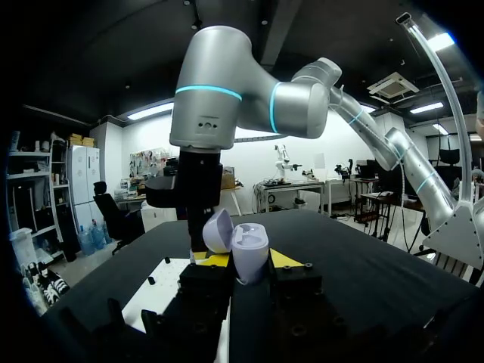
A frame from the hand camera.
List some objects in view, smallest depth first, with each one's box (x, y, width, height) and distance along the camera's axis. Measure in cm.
1. white board: [123, 259, 108, 104]; 16.7 cm
2. black computer monitor: [359, 160, 19, 19]; 232.1 cm
3. cardboard box: [221, 166, 14, 23]; 247.6 cm

